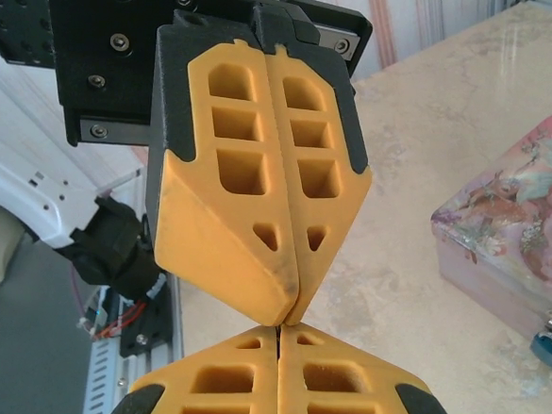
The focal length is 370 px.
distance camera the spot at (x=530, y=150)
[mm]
335
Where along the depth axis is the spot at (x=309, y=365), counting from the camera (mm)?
72
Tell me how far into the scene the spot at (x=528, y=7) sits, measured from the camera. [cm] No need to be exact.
64
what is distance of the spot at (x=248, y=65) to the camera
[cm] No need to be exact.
9
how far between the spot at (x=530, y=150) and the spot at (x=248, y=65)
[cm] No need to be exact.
34
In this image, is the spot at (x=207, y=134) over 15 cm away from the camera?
no
